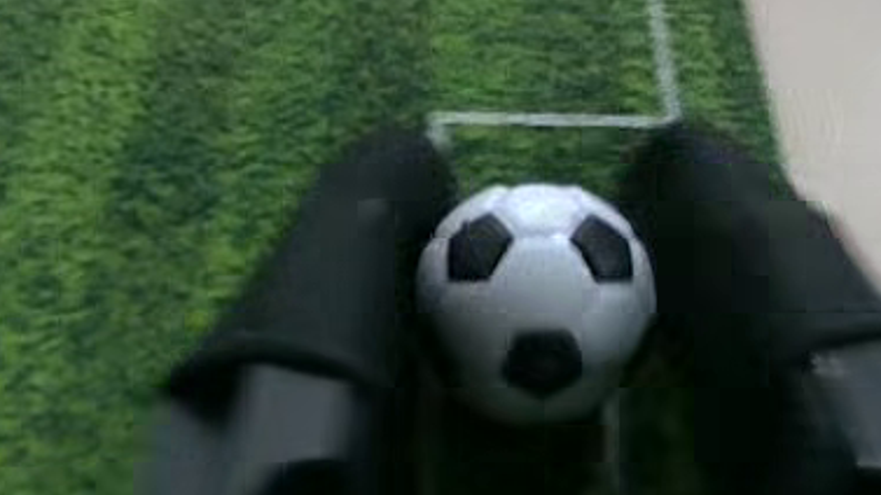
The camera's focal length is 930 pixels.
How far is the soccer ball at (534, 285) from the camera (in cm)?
8.3
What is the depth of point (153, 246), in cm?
10.2
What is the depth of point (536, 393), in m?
0.079
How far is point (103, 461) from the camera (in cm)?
8.7
